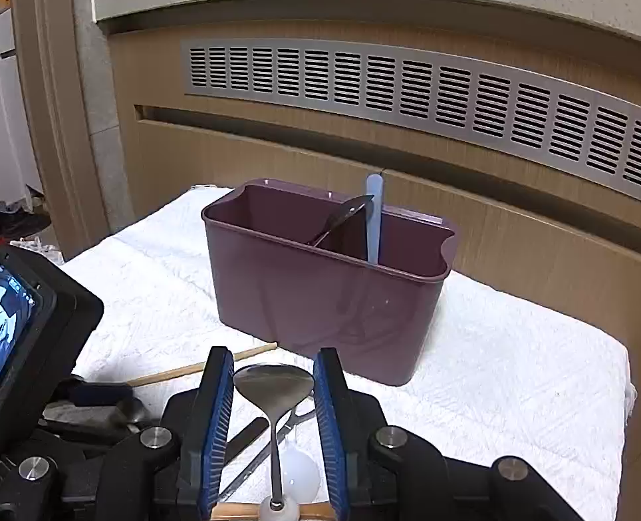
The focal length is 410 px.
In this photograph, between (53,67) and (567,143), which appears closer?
(567,143)

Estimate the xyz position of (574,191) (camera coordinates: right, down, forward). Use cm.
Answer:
(23.2, -5.9, 31.6)

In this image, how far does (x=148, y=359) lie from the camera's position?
31.2 centimetres

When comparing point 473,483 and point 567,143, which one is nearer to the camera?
point 473,483

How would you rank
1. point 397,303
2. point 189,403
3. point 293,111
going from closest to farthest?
1. point 189,403
2. point 397,303
3. point 293,111

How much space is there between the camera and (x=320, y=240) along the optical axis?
0.31m

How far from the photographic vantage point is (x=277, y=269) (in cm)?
28.9

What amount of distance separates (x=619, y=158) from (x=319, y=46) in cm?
31.2

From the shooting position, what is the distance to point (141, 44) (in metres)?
0.52

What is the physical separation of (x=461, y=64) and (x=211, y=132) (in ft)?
1.16

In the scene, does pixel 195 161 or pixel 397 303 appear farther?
pixel 195 161

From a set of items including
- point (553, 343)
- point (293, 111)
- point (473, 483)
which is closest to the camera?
point (473, 483)

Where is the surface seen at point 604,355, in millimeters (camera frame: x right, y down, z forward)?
(277, 91, 318)

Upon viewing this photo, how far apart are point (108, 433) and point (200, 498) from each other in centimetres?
16.9

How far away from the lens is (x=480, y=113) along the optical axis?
1.093ft

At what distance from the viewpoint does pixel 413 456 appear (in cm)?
7.3

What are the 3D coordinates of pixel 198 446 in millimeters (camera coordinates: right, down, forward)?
(-24, 38, 74)

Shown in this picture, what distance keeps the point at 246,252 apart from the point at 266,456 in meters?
0.14

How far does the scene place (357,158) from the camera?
0.44 metres

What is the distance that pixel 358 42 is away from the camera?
36.3 cm

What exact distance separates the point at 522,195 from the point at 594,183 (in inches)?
2.93

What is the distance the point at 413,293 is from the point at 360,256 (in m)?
0.08

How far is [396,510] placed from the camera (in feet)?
0.20
